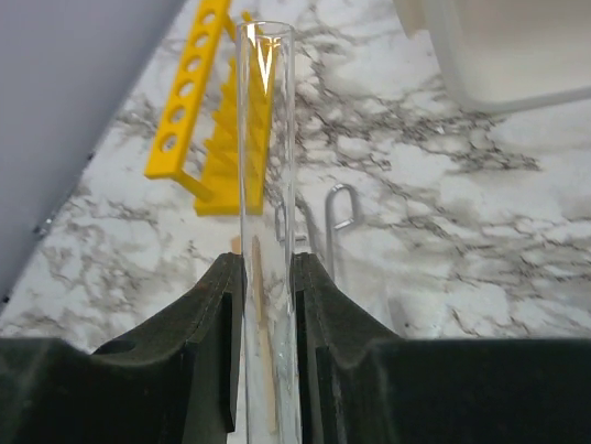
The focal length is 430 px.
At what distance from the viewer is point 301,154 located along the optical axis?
45.1 centimetres

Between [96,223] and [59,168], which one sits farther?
[59,168]

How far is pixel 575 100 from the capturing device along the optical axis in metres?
0.351

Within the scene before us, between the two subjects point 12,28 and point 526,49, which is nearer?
point 526,49

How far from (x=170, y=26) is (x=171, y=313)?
67.4cm

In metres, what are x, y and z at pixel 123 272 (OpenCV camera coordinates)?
(-0.198, 0.058, 0.495)

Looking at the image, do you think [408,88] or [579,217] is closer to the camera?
[579,217]

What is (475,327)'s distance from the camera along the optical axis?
1.051 ft

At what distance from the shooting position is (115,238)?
20.65 inches

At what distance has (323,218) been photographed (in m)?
0.409

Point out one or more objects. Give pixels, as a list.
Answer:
- clear glass test tube [266,151]

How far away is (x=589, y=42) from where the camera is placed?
35.7 centimetres

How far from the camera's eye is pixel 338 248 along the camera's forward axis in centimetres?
39.1

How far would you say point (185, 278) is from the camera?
0.453m

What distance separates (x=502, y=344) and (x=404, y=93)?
42.5 centimetres

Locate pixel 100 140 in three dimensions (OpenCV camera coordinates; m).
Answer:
(-0.308, -0.129, 0.670)

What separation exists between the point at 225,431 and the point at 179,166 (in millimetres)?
328

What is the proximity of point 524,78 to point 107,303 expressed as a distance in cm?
47.7
